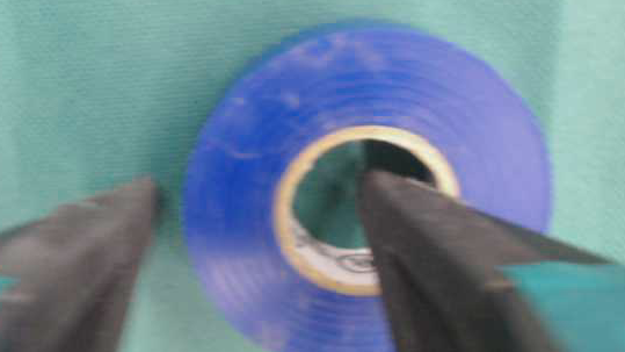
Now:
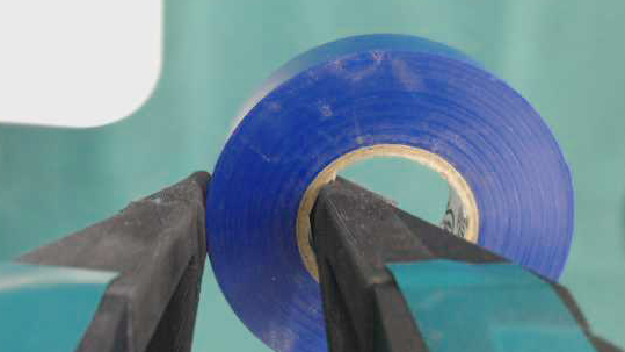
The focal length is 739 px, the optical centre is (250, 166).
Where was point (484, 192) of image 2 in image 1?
moved
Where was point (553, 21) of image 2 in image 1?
out of view
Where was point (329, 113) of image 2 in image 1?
moved
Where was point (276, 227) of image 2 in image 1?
moved
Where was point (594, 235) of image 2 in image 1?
out of view
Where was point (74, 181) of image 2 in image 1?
out of view
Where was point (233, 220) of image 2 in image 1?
moved
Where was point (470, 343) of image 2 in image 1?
on the gripper
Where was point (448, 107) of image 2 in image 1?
moved
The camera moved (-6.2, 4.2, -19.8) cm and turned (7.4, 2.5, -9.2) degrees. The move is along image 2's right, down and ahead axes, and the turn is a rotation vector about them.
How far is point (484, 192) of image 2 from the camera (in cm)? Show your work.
Match in image 1: it moved, so can't triangulate
Depth by eye: about 14.5 cm
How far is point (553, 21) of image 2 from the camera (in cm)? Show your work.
Match in image 1: out of view, so can't triangulate
Depth by eye: about 35.7 cm
